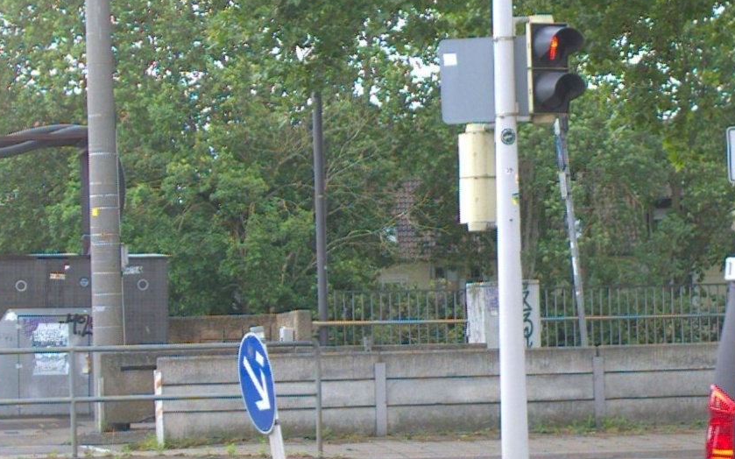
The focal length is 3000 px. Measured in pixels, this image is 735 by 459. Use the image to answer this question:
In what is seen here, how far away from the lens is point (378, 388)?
2808 cm

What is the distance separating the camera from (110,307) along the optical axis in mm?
34837

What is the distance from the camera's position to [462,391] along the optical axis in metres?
28.2

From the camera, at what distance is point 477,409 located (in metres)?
28.3

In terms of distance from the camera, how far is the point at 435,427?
92.4ft

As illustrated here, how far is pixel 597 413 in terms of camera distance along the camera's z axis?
2846 cm

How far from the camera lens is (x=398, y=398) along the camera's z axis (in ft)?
92.2

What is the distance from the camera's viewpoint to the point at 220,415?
27.8 metres

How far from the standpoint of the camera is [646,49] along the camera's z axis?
140 ft

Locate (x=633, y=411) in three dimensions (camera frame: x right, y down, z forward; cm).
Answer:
(252, 171, 2851)
